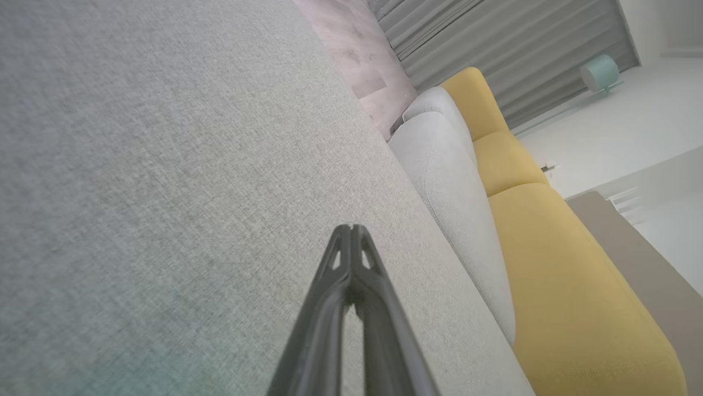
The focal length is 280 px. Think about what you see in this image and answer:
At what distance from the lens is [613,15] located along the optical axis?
2.69 m

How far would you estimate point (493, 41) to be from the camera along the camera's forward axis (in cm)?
307.8

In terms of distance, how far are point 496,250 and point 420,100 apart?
4.838 ft

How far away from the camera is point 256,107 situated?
18.7 centimetres

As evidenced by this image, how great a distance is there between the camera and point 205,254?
0.12 meters

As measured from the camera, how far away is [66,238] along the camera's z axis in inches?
3.47

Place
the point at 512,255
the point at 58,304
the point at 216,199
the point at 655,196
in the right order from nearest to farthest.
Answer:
the point at 58,304, the point at 216,199, the point at 512,255, the point at 655,196

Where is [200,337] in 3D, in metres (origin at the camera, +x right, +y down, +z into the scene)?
(-0.060, 0.056, 0.106)

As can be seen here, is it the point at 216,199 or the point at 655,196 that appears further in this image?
the point at 655,196

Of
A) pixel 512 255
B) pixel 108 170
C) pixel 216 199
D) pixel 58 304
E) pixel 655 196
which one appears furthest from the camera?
pixel 655 196

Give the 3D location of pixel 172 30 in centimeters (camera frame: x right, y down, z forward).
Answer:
(-10.4, -9.8, 16.1)

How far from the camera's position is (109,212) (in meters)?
0.10

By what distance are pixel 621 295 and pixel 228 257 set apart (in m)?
1.08

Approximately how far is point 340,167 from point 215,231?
0.419ft

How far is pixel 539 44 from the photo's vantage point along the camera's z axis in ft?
9.76

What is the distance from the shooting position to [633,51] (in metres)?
2.76

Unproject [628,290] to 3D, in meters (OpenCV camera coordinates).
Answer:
(0.831, 0.276, 0.788)

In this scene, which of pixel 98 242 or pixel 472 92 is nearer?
pixel 98 242

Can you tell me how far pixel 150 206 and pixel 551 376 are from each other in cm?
95.9

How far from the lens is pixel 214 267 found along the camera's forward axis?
4.78 inches

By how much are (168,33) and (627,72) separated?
4.18 metres

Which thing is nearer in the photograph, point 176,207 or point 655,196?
point 176,207

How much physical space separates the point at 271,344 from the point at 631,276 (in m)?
1.52
